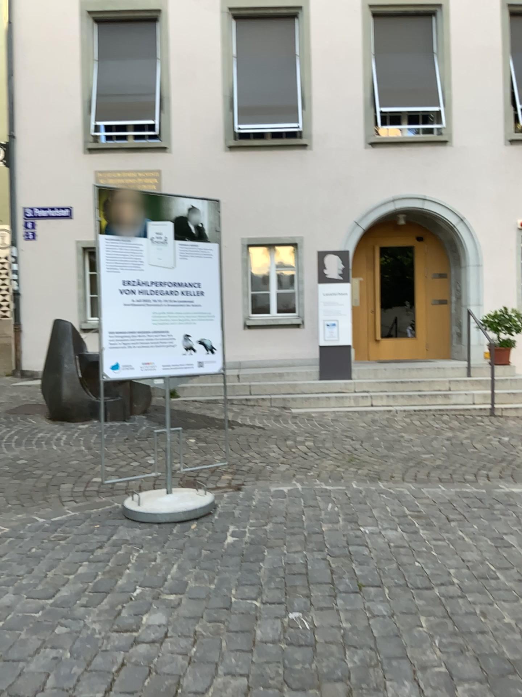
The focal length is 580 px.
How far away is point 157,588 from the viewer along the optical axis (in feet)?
9.23

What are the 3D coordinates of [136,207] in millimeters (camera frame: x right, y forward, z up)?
(-858, 4023, 926)

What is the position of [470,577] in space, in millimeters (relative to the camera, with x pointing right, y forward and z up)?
(1084, 2992, -1216)

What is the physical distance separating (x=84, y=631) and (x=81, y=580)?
0.52 meters

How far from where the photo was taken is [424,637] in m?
2.38

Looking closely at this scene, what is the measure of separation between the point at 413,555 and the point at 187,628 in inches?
56.2

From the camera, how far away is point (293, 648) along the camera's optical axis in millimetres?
2289

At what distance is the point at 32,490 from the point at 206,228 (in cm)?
238

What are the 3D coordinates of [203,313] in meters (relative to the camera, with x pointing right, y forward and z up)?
(-0.41, 4.25, 0.20)

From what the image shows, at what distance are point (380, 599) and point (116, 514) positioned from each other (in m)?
1.92

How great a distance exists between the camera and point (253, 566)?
10.1ft

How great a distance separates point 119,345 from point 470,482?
3115 mm

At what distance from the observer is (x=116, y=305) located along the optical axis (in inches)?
155

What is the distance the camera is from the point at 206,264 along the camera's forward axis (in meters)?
4.25

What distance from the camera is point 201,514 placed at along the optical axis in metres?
3.95

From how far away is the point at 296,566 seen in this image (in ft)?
10.1

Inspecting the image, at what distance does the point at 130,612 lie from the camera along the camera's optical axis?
8.41 feet
